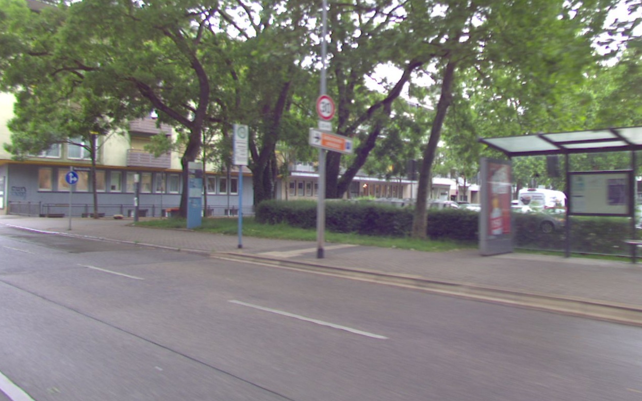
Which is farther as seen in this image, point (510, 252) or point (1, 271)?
point (510, 252)

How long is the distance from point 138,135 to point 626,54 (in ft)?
137

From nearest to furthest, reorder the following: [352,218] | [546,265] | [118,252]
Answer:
[546,265] → [118,252] → [352,218]

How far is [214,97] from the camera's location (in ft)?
95.8

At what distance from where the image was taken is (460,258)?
11.8 m

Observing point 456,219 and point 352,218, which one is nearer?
point 456,219

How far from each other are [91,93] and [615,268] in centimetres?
2858

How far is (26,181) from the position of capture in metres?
40.4

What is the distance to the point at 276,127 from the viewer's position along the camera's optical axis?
79.0 ft

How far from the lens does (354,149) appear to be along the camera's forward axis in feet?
41.9

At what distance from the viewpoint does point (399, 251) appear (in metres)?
13.2

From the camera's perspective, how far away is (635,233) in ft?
42.4

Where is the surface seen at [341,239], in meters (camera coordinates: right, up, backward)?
(0.65, -1.17, -15.91)

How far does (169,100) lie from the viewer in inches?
1142

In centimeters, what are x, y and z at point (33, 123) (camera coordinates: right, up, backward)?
(-1568, 414, -3021)

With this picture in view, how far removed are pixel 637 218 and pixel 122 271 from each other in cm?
1109

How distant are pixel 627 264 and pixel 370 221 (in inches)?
386

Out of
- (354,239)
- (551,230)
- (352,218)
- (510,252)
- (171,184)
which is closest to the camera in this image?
(510,252)

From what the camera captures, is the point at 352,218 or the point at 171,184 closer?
the point at 352,218

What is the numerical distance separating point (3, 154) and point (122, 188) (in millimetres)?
9025

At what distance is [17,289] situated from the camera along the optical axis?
8596 mm

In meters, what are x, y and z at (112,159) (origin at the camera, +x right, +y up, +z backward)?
(-16.72, 3.33, -43.80)

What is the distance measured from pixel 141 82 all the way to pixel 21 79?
16.0 ft
